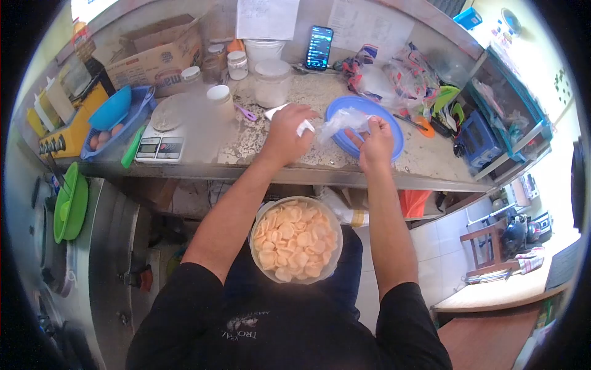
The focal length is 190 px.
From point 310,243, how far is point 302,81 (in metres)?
0.485

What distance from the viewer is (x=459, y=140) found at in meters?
0.562

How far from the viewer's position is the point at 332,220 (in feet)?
1.719

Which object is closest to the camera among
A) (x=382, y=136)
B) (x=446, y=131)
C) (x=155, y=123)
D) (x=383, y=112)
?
(x=382, y=136)

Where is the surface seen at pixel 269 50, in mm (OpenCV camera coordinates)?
(-75, -384, 449)

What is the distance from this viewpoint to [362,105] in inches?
20.01

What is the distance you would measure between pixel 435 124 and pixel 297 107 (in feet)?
1.866

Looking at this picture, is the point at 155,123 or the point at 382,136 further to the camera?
the point at 155,123

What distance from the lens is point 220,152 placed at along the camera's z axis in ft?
1.304

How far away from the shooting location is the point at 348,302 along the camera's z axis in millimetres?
491

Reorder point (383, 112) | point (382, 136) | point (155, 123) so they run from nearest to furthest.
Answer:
point (382, 136)
point (155, 123)
point (383, 112)

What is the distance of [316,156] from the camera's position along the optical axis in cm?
42.6

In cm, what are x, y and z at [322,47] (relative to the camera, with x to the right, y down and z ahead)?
(8.9, -45.1, 50.9)

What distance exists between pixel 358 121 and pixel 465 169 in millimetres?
548

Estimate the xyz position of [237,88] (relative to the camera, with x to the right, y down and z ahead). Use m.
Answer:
(-0.173, -0.283, 0.495)

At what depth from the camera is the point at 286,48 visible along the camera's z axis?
0.544m

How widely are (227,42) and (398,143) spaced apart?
0.629 metres

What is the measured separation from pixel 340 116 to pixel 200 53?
0.523 m

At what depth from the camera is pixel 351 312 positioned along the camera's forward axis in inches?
18.74

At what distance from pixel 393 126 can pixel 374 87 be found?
161mm

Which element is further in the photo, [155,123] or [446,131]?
[446,131]

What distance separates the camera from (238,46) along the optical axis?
1.471 feet
